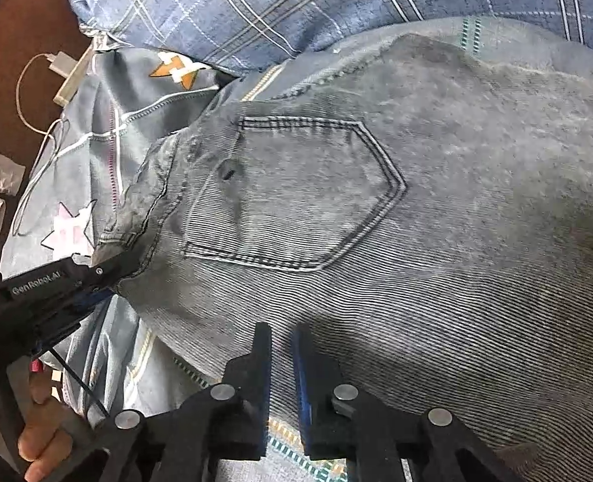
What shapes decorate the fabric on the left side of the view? orange and pink-white stars
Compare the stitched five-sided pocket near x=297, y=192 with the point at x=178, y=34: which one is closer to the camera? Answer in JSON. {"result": "stitched five-sided pocket near x=297, y=192"}
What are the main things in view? grey garment, denim-look fabrics, two black grippers, fingers, white cable
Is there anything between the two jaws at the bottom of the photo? No, the jaws are open and aren't gripping anything.
